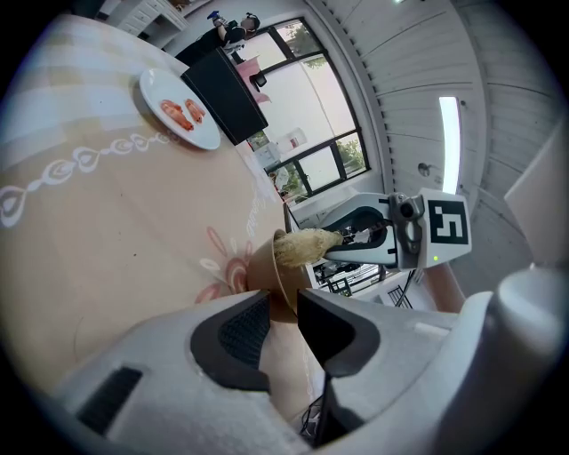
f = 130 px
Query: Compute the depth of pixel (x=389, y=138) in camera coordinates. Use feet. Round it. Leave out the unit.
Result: 7
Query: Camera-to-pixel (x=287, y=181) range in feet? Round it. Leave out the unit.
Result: 10
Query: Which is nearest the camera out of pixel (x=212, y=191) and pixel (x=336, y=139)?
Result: pixel (x=212, y=191)
